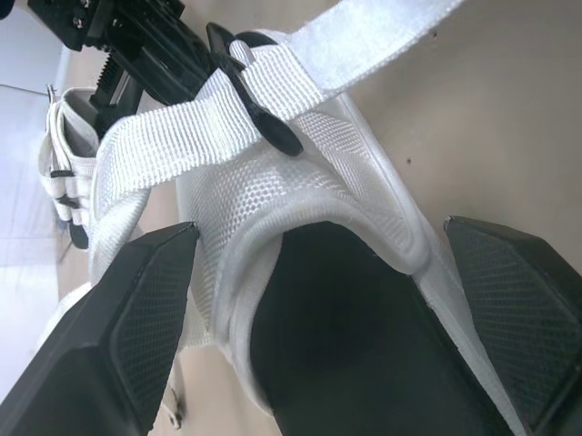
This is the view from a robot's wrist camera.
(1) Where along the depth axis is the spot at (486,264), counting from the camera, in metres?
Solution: 0.080 m
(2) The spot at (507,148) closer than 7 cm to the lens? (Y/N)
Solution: N
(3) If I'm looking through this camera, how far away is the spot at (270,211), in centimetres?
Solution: 8.9 cm
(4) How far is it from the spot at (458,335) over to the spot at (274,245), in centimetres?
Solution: 6.0 cm
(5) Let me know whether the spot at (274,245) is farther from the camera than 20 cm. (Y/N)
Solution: N
